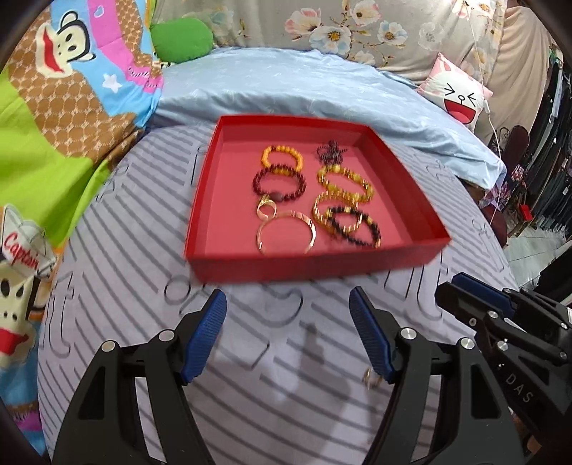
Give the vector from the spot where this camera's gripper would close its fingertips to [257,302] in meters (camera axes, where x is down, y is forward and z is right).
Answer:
(0.024, 0.047, -0.024)

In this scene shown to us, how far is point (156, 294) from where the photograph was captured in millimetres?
167

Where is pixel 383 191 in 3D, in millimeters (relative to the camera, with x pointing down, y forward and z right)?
(-57, 286, 137)

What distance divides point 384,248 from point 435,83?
3.972 ft

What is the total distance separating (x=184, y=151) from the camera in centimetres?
30.2

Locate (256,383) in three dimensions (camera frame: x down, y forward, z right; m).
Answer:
(0.114, 0.137, -0.022)

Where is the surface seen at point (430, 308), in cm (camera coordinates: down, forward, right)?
(8.0, 18.5, 15.1)

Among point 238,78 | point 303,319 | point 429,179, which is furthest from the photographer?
point 238,78

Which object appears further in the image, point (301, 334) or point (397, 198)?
point (397, 198)

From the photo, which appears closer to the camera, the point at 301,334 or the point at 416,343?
the point at 416,343

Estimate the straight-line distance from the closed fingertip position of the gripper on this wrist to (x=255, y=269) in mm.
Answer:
40

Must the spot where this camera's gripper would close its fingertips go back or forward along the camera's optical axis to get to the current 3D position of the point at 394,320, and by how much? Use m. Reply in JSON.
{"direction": "back", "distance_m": 0.047}

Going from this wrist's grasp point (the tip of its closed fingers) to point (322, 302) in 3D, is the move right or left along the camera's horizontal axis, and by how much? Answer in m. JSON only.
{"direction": "right", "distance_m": 0.032}

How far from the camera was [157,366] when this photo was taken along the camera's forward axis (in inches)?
2.15

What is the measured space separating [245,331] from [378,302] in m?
0.123

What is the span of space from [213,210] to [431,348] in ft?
0.746

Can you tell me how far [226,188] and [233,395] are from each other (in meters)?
0.218

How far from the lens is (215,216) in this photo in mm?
227

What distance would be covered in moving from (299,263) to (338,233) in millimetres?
72

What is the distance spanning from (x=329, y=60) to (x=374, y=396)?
3.923 feet

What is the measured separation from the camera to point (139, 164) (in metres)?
0.275

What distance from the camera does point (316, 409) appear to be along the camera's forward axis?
0.127m

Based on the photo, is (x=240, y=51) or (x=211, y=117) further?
(x=240, y=51)

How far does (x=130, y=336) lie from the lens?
0.139 m

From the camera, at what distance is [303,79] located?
0.518 m

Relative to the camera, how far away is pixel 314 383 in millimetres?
141

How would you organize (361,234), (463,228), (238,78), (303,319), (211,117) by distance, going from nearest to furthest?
1. (303,319)
2. (361,234)
3. (463,228)
4. (211,117)
5. (238,78)
